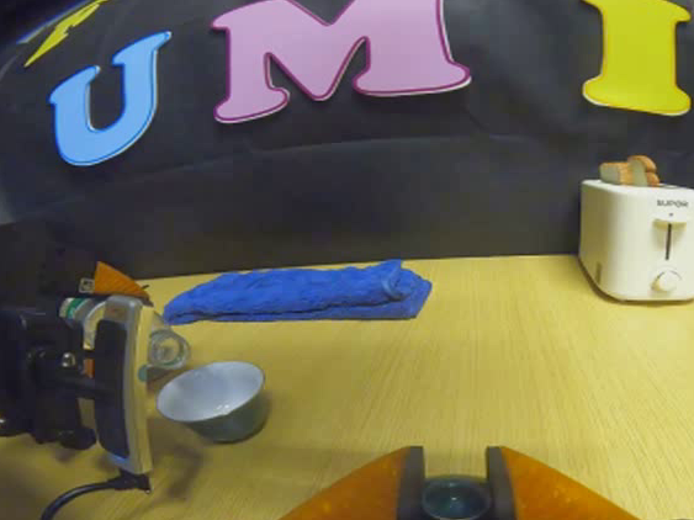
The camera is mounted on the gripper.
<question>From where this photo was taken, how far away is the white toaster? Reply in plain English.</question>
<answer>The white toaster sits about 34 centimeters away.</answer>
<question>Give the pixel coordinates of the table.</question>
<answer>(599, 401)</answer>
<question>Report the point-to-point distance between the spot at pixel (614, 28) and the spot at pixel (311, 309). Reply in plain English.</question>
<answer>I'd say 63 centimeters.</answer>
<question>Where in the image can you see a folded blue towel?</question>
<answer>(303, 290)</answer>
